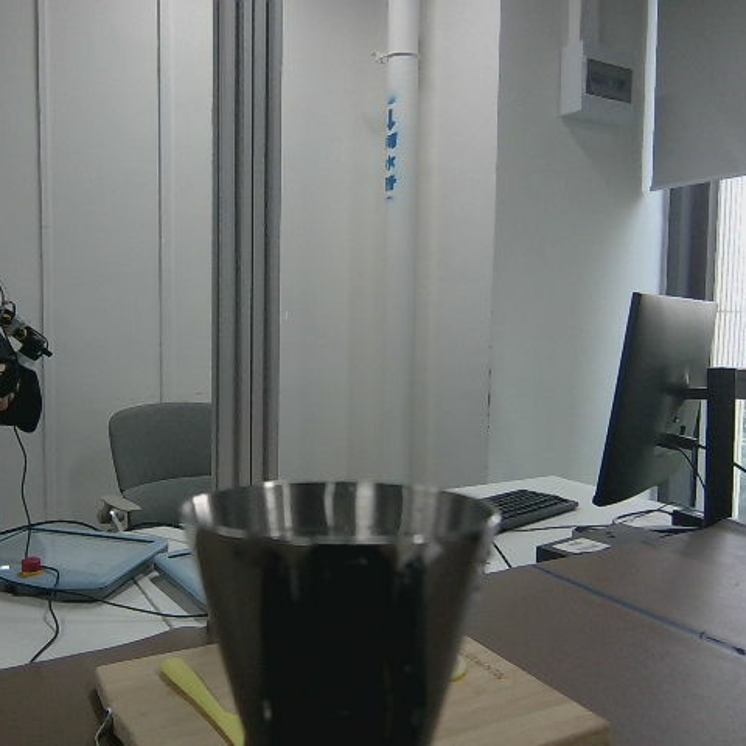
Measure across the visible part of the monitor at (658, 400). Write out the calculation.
Actual span ~ 31.7 cm
Opposite edges: (642, 492), (678, 298)
Apparent span = sqrt((678 - 642)**2 + (492 - 298)**2) = 197 px
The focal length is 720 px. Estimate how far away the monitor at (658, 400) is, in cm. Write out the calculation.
Distance = focal length * actual span / apparent span = 720 * 31.7 / 197 = 115.9 cm
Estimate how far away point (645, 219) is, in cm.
287.3
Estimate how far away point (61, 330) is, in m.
2.518
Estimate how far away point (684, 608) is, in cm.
77.9
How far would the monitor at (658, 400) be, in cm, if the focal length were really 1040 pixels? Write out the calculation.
Distance = focal length * actual span / apparent span = 1040 * 31.7 / 197 = 167.4 cm
